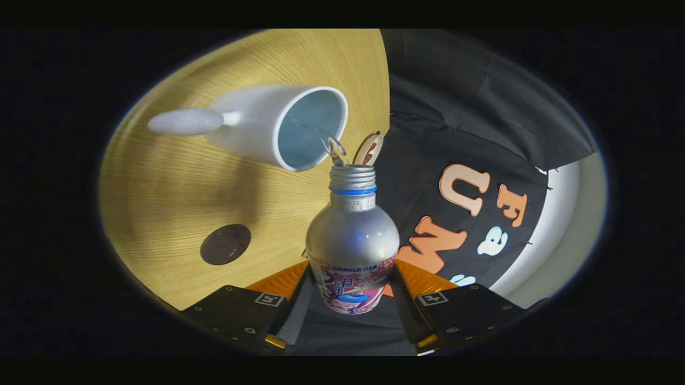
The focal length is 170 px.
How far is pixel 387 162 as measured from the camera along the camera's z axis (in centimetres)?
88.2

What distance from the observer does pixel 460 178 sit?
789 millimetres

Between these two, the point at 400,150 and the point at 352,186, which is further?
the point at 400,150

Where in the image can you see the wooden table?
(160, 187)

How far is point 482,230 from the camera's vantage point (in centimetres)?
74.8

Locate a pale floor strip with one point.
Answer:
[562,214]

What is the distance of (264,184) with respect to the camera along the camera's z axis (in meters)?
0.244

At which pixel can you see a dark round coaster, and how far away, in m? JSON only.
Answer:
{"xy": [225, 244], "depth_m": 0.205}

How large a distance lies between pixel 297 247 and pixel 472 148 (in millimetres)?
1060

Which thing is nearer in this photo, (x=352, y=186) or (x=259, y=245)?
(x=352, y=186)

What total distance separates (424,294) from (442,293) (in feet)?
0.036

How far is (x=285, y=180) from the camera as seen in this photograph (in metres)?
0.298

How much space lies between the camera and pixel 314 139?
0.148m

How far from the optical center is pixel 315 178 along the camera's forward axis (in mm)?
410

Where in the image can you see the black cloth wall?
(470,118)

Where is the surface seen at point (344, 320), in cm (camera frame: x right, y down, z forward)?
(-1.6, 83.9, 74.4)

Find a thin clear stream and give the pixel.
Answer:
(334,149)

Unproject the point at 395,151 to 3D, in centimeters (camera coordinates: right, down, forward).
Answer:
(25.9, -27.3, 87.4)

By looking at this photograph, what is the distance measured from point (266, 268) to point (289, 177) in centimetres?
27.6

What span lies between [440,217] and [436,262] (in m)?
0.292

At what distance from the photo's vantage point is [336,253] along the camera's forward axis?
0.327 ft

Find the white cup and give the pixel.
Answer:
(278, 125)

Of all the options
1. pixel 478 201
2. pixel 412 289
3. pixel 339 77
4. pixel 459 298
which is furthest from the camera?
pixel 478 201
